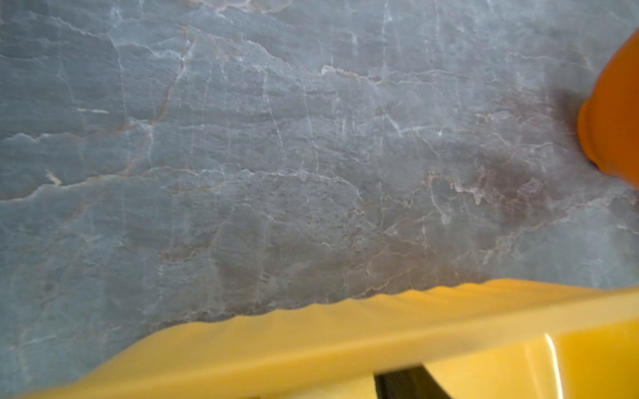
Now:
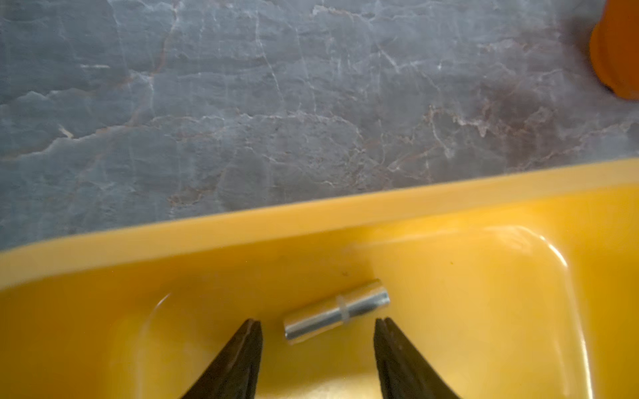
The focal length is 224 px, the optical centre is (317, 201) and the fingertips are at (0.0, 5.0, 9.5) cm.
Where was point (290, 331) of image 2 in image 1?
out of view
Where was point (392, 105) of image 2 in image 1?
[393, 168]
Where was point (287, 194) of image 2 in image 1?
[283, 255]
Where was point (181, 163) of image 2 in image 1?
[175, 218]
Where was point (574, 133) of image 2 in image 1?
[562, 205]
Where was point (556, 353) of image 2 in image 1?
out of view
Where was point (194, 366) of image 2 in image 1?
out of view
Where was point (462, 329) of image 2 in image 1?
out of view
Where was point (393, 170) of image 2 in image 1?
[391, 234]
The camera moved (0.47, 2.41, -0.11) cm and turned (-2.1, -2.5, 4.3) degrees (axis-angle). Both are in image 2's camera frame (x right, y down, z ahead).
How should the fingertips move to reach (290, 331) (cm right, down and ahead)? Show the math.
In image 1: out of view, so can't triangulate
Estimated depth ~ 9.4 cm
Right of the camera ~ -1.1 cm
Down from the camera ~ 5.1 cm
From the fingertips = (right, down, depth) - fingertips = (-1.1, 5.1, 9.4) - (0.0, 5.0, 9.5) = (-1.1, 0.1, -0.1) cm
Would the fingertips close on that exact spot? yes
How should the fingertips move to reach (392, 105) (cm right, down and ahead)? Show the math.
In image 1: (393, 168)
Lens distortion: small
Without the rotation = (393, 168) rotated by (2.1, 2.5, -4.3) degrees = (402, 153)
Shift in y = 153 - 105 = 48 px
Pixels from centre = 153 - 201 = -48 px
Depth = (focal length * move down - pixels from centre * move ahead) / shift = (224 * 2.41 - (-48) * (-0.11)) / 48 = (539.84 - 5.28) / 48 = 534.56 / 48 = 11.1 cm
Right of the camera ~ 3.7 cm
Down from the camera ~ -4.5 cm
From the fingertips = (right, down, depth) - fingertips = (3.7, -4.5, 11.1) - (0.0, 5.0, 9.5) = (3.7, -9.5, 1.6) cm
Would the fingertips close on that exact spot? no
